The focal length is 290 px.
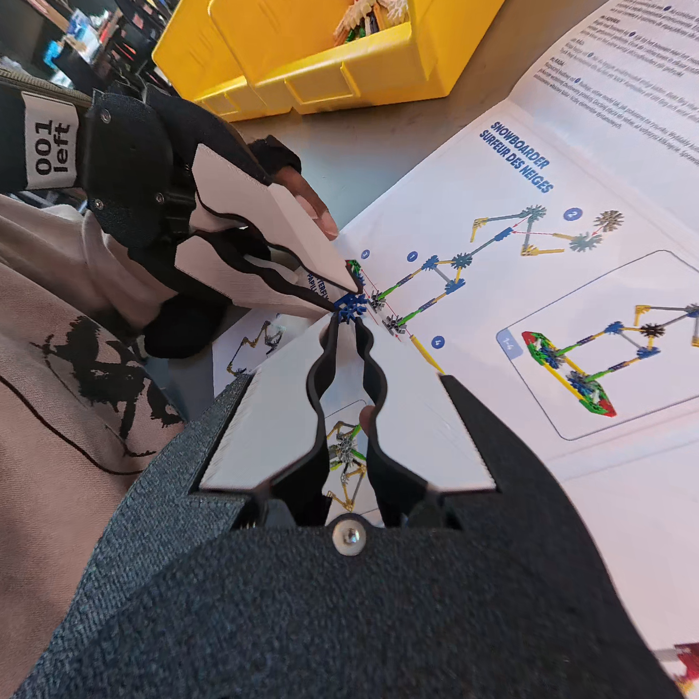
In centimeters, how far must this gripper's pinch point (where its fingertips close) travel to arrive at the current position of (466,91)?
17.8

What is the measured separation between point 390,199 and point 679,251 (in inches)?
5.85

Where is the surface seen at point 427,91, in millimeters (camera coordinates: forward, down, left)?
(200, -176, -54)

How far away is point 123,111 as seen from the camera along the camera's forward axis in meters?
0.142

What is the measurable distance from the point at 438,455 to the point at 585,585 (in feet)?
0.104

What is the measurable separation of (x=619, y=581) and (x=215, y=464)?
0.425 feet

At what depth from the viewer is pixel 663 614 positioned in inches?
3.43

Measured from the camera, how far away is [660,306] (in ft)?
0.353

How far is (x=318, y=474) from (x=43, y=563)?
0.697 ft

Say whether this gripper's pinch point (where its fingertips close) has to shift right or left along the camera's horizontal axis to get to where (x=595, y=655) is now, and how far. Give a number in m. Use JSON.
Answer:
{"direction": "right", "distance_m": 0.033}

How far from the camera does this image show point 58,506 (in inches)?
7.03

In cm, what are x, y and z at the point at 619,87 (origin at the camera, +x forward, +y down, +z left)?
(13.9, -12.4, -12.8)

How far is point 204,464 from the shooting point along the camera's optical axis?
6.8 cm

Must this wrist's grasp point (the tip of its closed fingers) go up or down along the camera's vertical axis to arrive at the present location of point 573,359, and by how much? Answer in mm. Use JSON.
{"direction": "down", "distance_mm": 18}

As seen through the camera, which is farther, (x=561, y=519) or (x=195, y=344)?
(x=195, y=344)

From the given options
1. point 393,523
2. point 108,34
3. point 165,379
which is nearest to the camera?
point 393,523

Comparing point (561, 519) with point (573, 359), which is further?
point (573, 359)

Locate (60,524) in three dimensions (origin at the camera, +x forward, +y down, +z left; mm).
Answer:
(177, 105, 174)

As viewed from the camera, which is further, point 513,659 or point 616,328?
point 616,328

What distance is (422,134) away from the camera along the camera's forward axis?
204 millimetres

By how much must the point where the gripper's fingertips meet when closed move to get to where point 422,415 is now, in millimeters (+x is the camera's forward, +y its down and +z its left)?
(-71, 33, -20)

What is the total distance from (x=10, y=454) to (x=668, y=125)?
37.2 cm

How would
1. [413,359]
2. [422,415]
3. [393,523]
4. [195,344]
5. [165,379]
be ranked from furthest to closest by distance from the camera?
1. [165,379]
2. [195,344]
3. [393,523]
4. [413,359]
5. [422,415]

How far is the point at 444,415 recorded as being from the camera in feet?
0.269

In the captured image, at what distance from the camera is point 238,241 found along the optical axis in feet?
0.639

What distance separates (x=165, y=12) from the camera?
316.2 centimetres

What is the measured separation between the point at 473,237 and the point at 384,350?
96 millimetres
